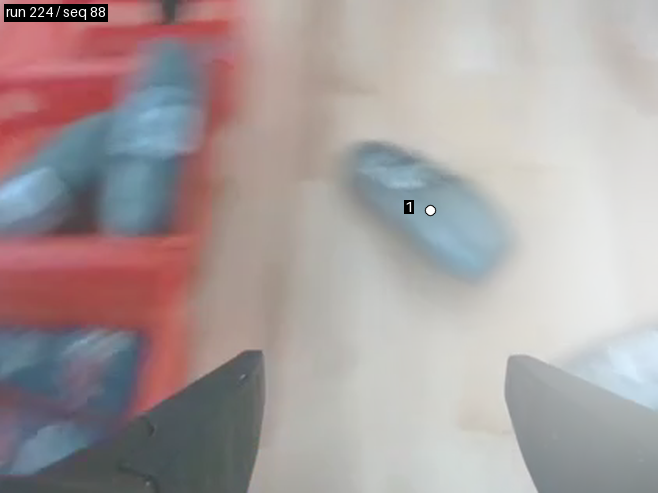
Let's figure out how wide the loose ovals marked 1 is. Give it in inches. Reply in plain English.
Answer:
Something like 1.7 inches.
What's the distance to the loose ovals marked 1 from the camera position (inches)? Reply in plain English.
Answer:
About 9.7 inches from the camera.
